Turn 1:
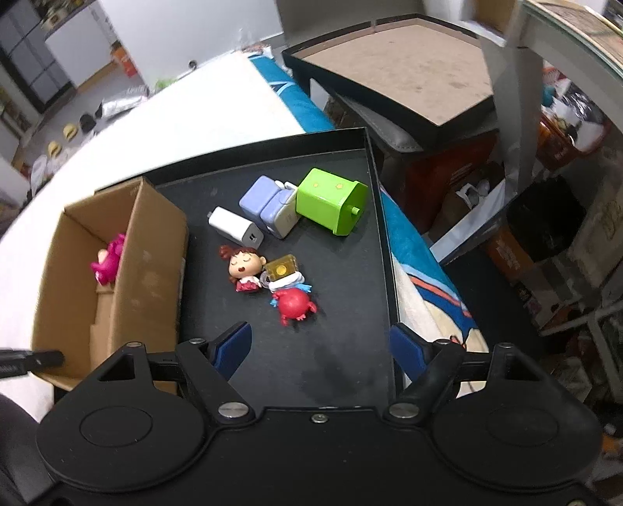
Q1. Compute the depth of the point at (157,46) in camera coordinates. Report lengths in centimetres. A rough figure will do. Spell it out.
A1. ninety-nine centimetres

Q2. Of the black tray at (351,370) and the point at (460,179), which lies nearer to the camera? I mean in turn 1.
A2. the black tray at (351,370)

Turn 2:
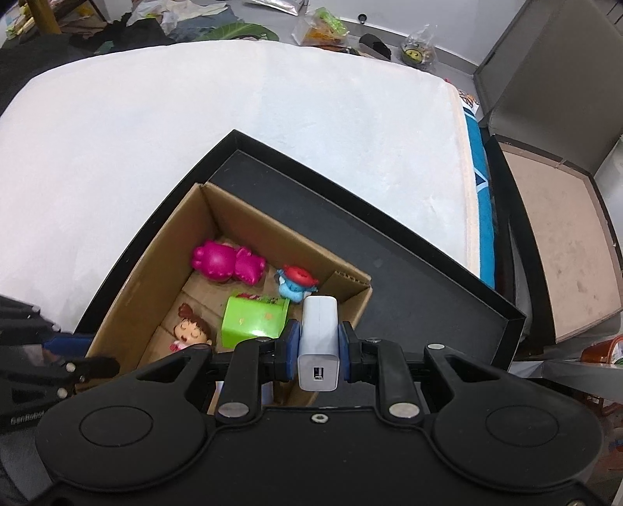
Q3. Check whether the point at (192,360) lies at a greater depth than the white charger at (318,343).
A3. no

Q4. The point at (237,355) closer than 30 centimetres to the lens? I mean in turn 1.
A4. yes

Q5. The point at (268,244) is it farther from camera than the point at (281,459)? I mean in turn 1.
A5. yes

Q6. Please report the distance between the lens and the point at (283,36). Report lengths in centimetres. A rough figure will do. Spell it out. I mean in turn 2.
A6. one hundred six centimetres

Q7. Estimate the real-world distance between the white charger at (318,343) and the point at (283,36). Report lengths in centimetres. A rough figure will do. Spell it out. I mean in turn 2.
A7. one hundred forty-four centimetres

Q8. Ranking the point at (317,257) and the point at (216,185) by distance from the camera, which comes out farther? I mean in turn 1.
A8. the point at (216,185)

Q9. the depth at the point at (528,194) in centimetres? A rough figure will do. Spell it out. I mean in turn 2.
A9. forty-two centimetres

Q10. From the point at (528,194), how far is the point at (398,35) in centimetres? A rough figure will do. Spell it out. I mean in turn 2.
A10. one hundred sixteen centimetres

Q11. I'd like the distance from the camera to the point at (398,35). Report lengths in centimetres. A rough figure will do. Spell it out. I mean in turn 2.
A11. one hundred seven centimetres

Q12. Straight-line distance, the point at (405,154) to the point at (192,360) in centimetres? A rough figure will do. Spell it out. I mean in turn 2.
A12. thirty-seven centimetres

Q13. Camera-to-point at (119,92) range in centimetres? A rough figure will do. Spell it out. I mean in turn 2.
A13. thirty-five centimetres

